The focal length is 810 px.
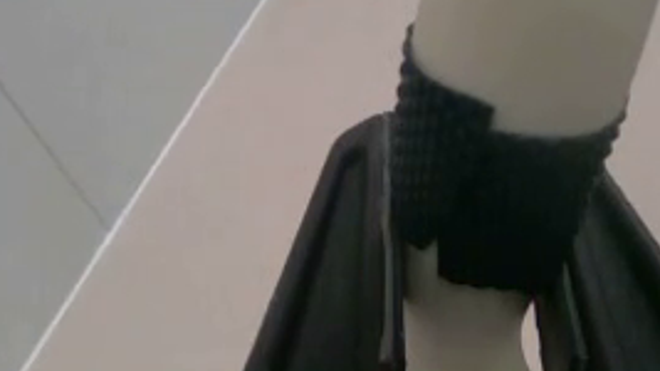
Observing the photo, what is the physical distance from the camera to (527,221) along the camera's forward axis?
0.081m

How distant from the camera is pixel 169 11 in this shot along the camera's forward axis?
0.724 m

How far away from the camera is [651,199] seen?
1.717ft

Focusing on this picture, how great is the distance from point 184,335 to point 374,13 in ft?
1.288

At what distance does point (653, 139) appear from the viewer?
0.568m

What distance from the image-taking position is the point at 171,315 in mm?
589

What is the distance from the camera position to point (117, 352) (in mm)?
580

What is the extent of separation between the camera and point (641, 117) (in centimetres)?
58.3

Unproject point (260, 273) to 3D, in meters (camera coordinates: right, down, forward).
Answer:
(-0.049, 0.063, 0.591)

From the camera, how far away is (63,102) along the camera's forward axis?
24.14 inches

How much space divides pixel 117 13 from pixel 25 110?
0.124 metres

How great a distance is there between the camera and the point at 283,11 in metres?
0.862

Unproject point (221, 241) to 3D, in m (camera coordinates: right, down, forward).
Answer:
(-0.082, 0.043, 0.631)

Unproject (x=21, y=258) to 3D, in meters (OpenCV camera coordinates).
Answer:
(-0.214, 0.051, 0.581)
